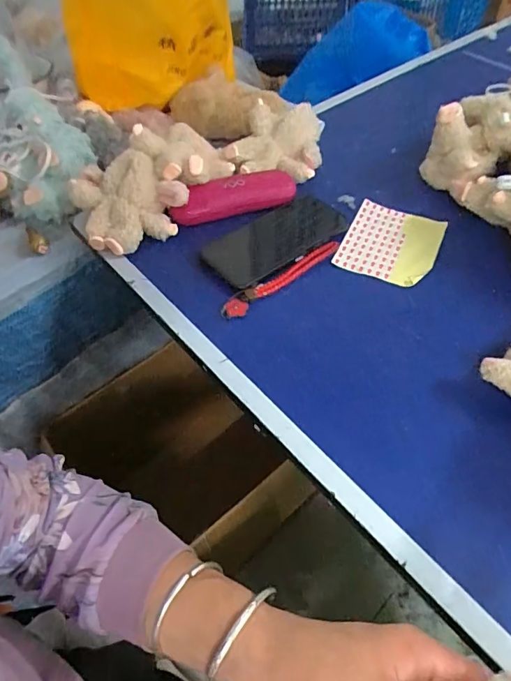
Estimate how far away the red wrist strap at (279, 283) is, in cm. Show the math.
Edges: (223, 315), (338, 247)
True size: about 14.1 cm
Size in the image = sqrt((338 - 223)^2 + (315 - 247)^2) = 134 px
Focal length: about 460 px
Distance from the camera = focal length * true size / size in the image = 460 * 14.1 / 134 = 48.4 cm
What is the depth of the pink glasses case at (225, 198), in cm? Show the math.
Edges: (168, 212), (295, 183)
True size: about 15.7 cm
Size in the image = sqrt((295 - 168)^2 + (212 - 183)^2) = 130 px
Distance from the camera = focal length * true size / size in the image = 460 * 15.7 / 130 = 55.6 cm
